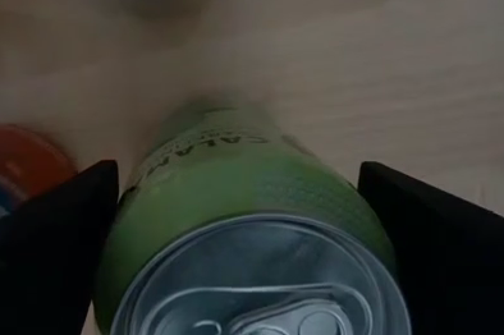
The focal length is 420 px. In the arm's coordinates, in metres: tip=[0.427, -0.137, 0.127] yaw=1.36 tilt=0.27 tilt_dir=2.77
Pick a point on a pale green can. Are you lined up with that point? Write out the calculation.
Pale green can: at (228, 170)
Spot straight below the gripper: (241, 183)
Error right in the picture ≈ -0.007 m
Error up in the picture ≈ 0.010 m
Picture right, in the arm's axes = (cos(yaw), sin(yaw)) = (cos(1.36), sin(1.36)) = (0.209, 0.978)
Picture up, in the arm's axes = (-sin(yaw), cos(yaw)) = (-0.978, 0.209)
Move = error right × picture right + error up × picture up = -0.007 × (0.209, 0.978) + 0.010 × (-0.978, 0.209) = (-0.011, -0.005) m
New position = tip + move = (0.427, -0.137) + (-0.011, -0.005) = (0.416, -0.142) m
Distance to move = √((-0.011)² + (-0.005)²) = 0.012 m
Lined up (within 0.02 m)? 0.012 < 0.02, so yes
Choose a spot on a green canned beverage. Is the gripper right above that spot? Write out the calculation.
Green canned beverage: at (250, 253)
Spot straight below the gripper: (241, 183)
Error right in the picture ≈ -0.003 m
Error up in the picture ≈ -0.003 m
Picture right, in the arm's axes = (cos(yaw), sin(yaw)) = (cos(1.36), sin(1.36)) = (0.209, 0.978)
Picture up, in the arm's axes = (-sin(yaw), cos(yaw)) = (-0.978, 0.209)
Move = error right × picture right + error up × picture up = -0.003 × (0.209, 0.978) + (-0.003) × (-0.978, 0.209) = (0.002, -0.004) m
New position = tip + move = (0.427, -0.137) + (0.002, -0.004) = (0.429, -0.141) m
Distance to move = √(0.002² + (-0.004)²) = 0.004 m
Lined up (within 0.02 m)? 0.004 < 0.02, so yes
